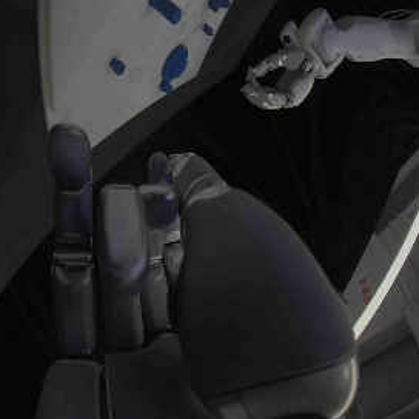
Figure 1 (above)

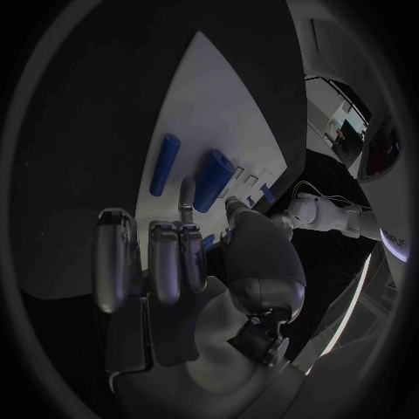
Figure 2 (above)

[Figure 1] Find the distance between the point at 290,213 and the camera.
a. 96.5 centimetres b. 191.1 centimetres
a. 96.5 centimetres

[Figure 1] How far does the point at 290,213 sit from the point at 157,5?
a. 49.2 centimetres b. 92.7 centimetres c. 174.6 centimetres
b. 92.7 centimetres

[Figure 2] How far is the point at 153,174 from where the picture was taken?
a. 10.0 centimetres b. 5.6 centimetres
a. 10.0 centimetres

